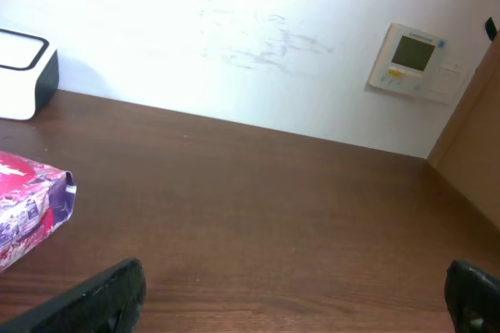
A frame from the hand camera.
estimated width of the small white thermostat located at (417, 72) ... 123 mm
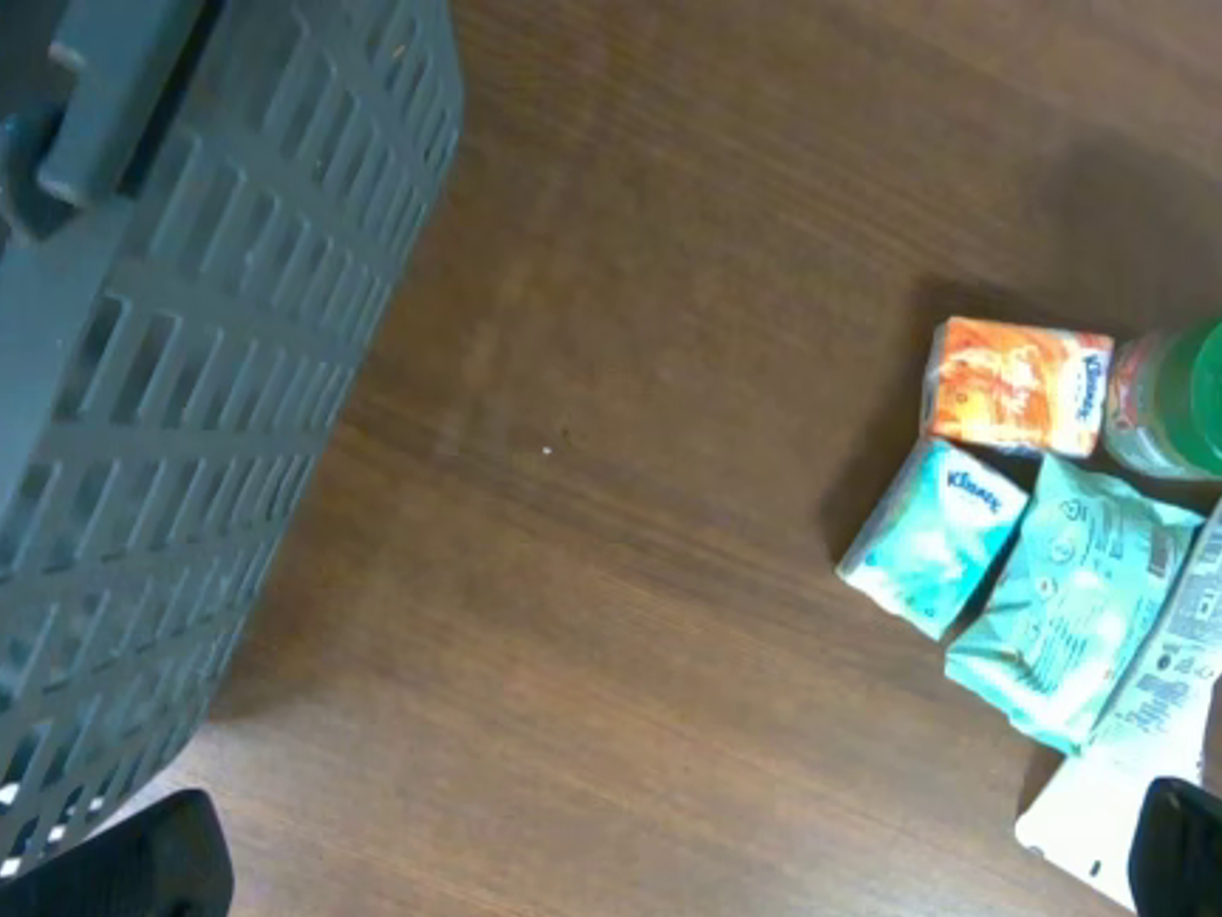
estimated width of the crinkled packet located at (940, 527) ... 52 mm
